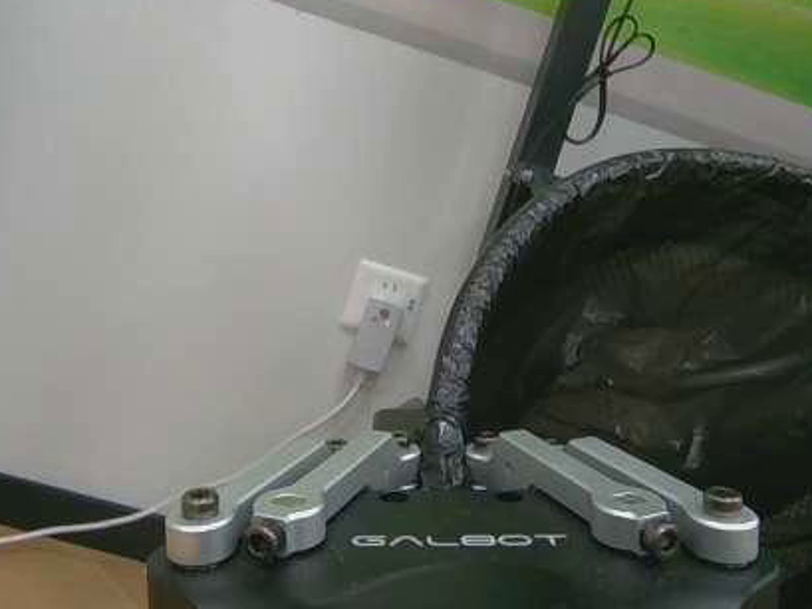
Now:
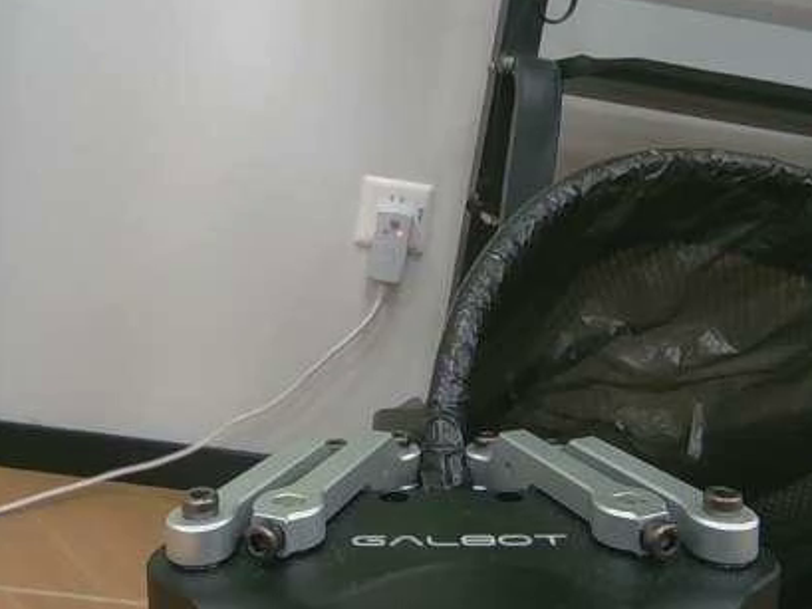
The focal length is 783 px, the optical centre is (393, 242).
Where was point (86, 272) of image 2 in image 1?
[60, 315]
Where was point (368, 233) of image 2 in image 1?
[356, 316]
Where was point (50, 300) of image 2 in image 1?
[17, 338]
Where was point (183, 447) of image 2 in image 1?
[131, 511]
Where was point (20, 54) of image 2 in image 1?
[33, 86]
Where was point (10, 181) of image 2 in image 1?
out of view
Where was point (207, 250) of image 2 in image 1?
[189, 311]
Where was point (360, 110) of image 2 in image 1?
[366, 193]
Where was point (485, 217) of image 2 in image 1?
hidden
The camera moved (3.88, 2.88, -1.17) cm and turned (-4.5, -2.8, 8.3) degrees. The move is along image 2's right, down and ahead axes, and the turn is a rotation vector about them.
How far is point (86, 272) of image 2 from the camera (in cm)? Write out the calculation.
Same point in image 1: (60, 315)
Lens distortion: small
With the camera's turn undone = (60, 315) rotated by (4.5, 2.8, -8.3) degrees = (115, 296)
Disparity in x = 115 - 86 = 29 px
Pixels from centre = 115 - 393 = -278 px
Depth = (focal length * move right - pixels from centre * move ahead) / disparity = (783 * 3.88 - (-278) * (-1.17)) / 29 = (3038.04 - 325.26) / 29 = 2712.78 / 29 = 93.5 cm
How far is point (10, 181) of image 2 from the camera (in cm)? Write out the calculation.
Same point in image 1: out of view, so can't triangulate
Estimated depth ≈ 93.3 cm
